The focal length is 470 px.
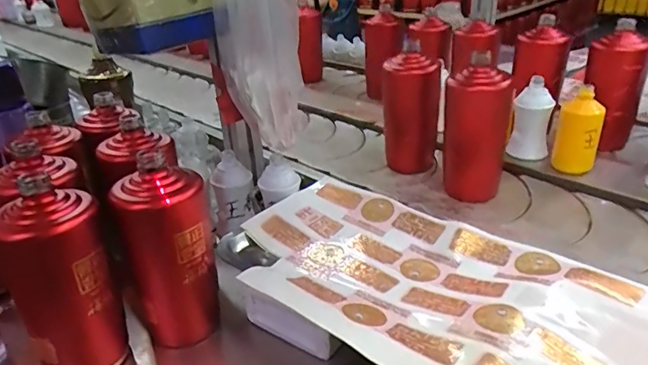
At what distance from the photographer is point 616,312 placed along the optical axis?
0.413m

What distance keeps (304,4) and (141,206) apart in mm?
825

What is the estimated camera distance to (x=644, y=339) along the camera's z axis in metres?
0.389

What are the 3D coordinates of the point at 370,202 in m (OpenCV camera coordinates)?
(0.059, 0.025, 0.599)

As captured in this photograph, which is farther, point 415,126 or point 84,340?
point 415,126

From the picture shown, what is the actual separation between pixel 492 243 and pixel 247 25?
35.6 cm

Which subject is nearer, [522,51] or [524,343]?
[524,343]

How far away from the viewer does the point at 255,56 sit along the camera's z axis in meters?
0.531

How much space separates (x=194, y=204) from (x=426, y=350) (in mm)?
232

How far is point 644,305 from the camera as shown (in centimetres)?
41.3

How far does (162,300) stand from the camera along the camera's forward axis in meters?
0.450

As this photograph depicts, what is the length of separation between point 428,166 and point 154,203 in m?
0.465

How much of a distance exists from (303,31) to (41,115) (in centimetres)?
67.1

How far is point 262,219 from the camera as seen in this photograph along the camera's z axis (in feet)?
1.836

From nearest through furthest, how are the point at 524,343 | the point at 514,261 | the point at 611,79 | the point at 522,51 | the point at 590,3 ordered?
1. the point at 524,343
2. the point at 514,261
3. the point at 611,79
4. the point at 522,51
5. the point at 590,3

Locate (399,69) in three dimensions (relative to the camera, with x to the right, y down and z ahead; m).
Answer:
(0.105, -0.158, 0.663)

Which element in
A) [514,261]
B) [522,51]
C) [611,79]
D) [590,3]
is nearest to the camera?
[514,261]

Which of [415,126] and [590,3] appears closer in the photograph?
[415,126]

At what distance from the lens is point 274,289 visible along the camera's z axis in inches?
17.86

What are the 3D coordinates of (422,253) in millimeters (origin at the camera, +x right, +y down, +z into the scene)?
(108, 77, 520)

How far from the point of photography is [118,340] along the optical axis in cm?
49.0

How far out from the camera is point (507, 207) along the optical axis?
2.110 ft

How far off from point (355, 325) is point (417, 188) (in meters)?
0.301
